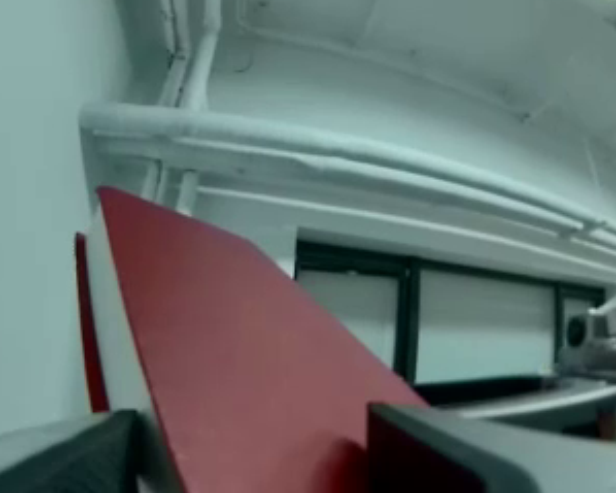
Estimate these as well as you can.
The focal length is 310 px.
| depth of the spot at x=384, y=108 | 76.3 inches. |
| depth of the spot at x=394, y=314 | 81.2 inches. |
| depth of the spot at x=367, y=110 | 74.6 inches. |
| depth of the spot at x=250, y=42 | 71.1 inches. |
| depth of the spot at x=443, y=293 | 86.1 inches. |
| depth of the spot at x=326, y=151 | 53.0 inches. |
